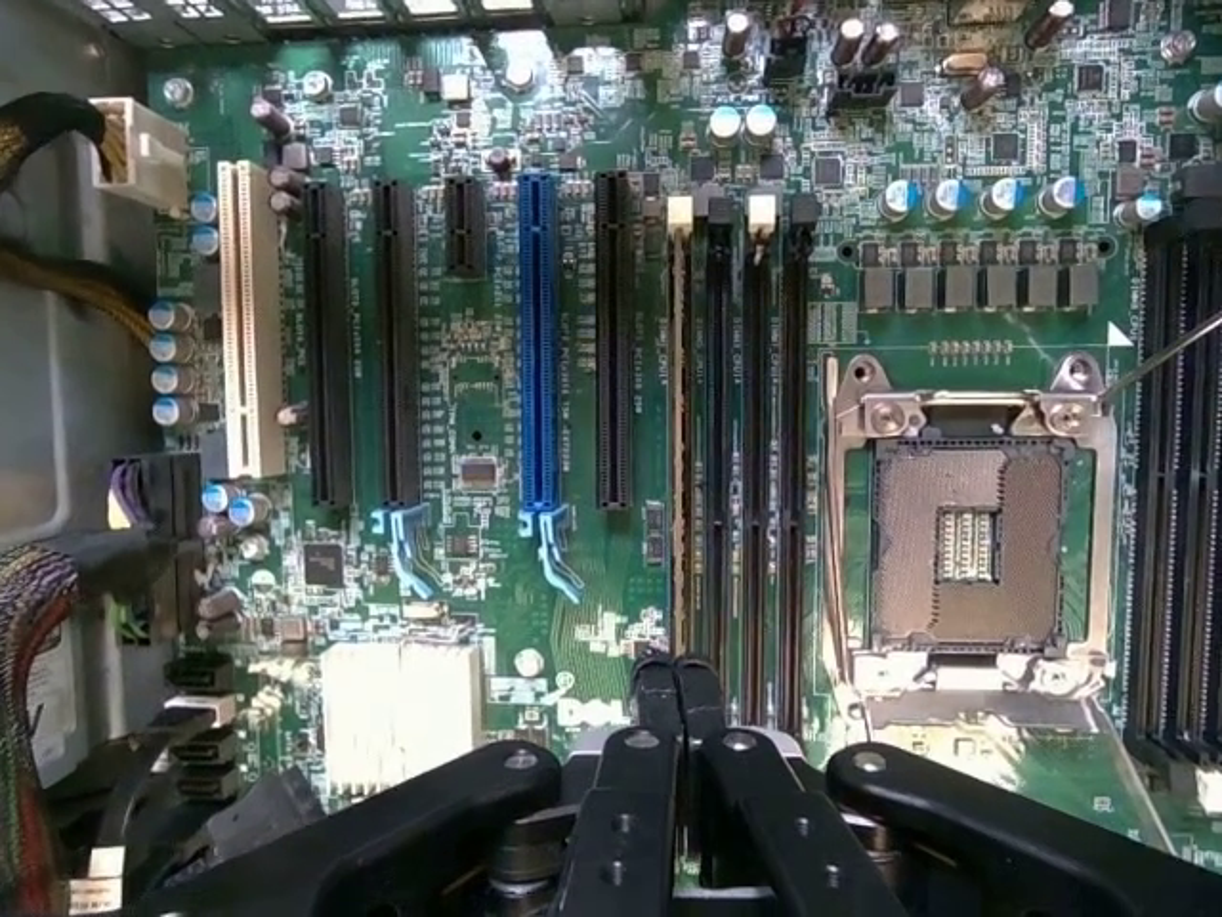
A grasp on the open processor socket requires a jaw opening of about 7.7 centimetres.
The distance of the thin strip at (680, 419) from the motherboard at (480, 383) is about 5.8 centimetres.
